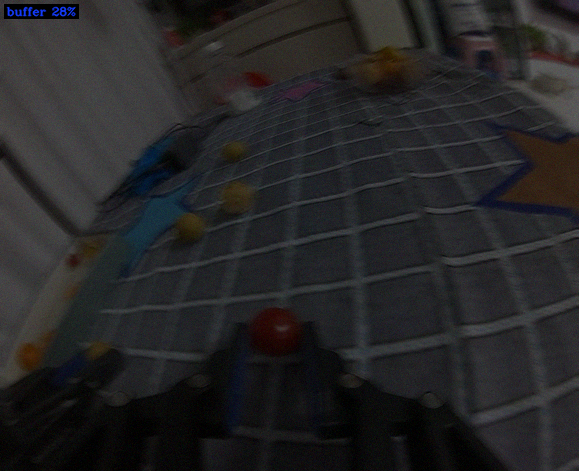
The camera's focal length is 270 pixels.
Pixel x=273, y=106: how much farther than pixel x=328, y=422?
36.7 cm
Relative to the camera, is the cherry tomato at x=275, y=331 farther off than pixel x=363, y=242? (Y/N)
N
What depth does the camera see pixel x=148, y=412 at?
5.6 cm
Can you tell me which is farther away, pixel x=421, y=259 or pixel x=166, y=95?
pixel x=166, y=95
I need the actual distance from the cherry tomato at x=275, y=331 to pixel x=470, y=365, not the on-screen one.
8.8 cm
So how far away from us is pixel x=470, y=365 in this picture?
8.4 cm
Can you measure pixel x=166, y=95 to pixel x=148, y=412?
170.2 cm
